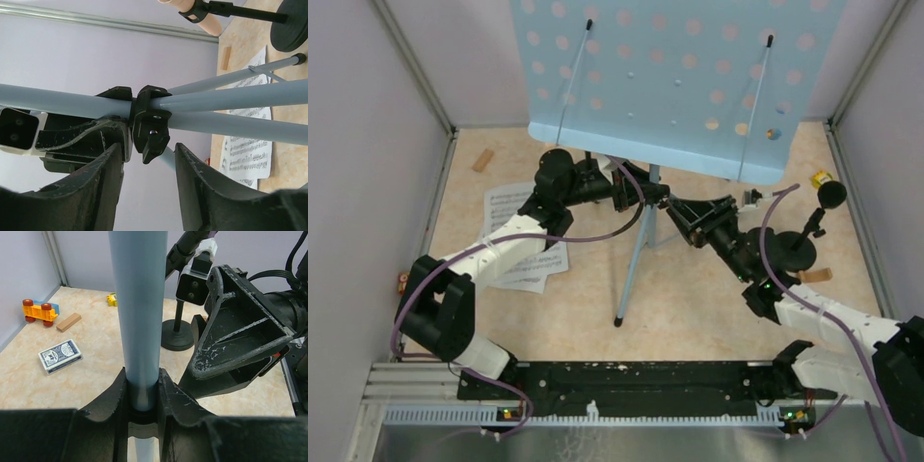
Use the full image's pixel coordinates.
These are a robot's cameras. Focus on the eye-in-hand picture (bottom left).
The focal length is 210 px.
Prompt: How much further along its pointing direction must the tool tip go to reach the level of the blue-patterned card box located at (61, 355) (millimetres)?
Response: 229 millimetres

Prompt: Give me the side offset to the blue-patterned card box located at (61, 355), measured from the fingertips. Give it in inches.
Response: Left by 8.1 inches

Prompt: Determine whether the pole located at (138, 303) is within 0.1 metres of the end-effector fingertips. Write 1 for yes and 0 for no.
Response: 1

